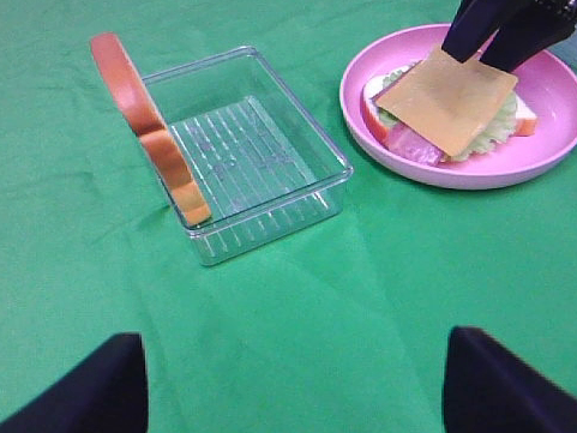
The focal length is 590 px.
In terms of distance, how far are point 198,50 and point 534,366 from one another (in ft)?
1.475

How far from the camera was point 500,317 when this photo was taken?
0.406m

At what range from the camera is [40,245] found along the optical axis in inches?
18.39

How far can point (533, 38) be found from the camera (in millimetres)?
458

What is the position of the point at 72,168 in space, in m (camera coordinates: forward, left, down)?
(0.523, 0.189, -0.042)

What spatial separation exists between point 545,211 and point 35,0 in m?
0.621

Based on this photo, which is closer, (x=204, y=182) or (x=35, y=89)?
(x=204, y=182)

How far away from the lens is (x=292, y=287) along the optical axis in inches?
16.90

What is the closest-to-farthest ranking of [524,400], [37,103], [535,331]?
[524,400] → [535,331] → [37,103]

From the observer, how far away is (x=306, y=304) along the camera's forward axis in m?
0.420

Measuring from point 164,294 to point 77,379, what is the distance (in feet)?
1.119

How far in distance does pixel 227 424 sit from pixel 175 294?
0.106 m

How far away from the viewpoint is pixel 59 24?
26.85 inches

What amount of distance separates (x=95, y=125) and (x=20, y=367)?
24.7 cm

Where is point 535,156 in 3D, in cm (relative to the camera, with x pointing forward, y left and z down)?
(49.5, -20.6, -5.0)

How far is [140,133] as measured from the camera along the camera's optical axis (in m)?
0.394

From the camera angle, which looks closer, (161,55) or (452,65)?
(452,65)

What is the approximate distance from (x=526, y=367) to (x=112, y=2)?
0.715 m

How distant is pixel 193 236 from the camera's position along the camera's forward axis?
405 millimetres

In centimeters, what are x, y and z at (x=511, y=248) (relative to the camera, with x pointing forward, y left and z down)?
(44.2, -16.6, 2.4)

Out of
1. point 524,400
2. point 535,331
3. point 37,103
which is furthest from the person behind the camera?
point 37,103

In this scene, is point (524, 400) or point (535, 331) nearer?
point (524, 400)

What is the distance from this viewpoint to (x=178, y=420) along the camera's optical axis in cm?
36.9
